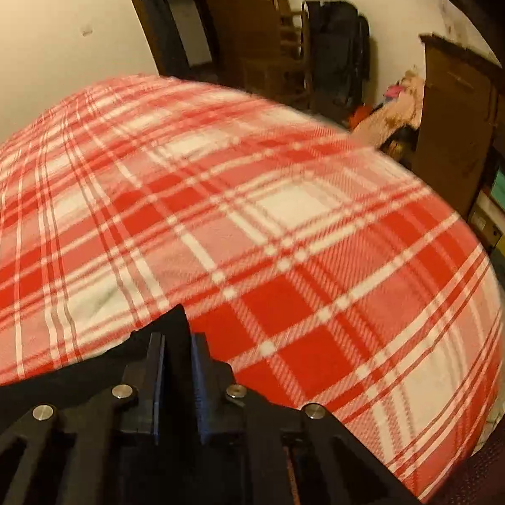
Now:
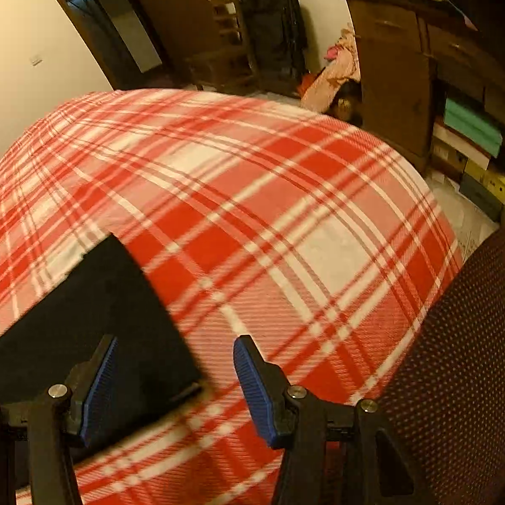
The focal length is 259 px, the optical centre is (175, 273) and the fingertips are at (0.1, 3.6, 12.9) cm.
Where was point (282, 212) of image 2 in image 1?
[400, 329]
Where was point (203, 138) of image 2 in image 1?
[302, 177]
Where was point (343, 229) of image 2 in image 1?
[443, 361]
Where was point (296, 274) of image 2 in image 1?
[395, 412]
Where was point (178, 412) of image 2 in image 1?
out of view
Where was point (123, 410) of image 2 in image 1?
out of view
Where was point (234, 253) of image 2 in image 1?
[344, 378]
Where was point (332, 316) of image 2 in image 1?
[407, 456]
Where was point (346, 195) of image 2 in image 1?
[452, 314]
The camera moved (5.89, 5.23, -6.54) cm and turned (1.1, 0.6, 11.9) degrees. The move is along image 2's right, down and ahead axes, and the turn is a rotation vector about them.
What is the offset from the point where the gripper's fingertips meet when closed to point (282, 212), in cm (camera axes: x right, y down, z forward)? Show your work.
In image 1: (400, 329)
Lens distortion: too large to triangulate
Estimated depth ≈ 17.7 cm
Right of the camera ≈ 8.0 cm
Down from the camera ≈ -4.6 cm
Offset = (right, down, depth) − fingertips = (8.0, -4.6, 17.7) − (0.1, 3.6, 12.9) = (7.9, -8.2, 4.8) cm
Between the fingers? no
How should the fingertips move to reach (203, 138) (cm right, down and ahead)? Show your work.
In image 1: (302, 177)
Lens distortion: too large to triangulate
Estimated depth ≈ 26.9 cm
Right of the camera ≈ 3.2 cm
Down from the camera ≈ -15.6 cm
Offset = (right, down, depth) − fingertips = (3.2, -15.6, 26.9) − (0.1, 3.6, 12.9) = (3.1, -19.2, 14.0) cm
Between the fingers? no
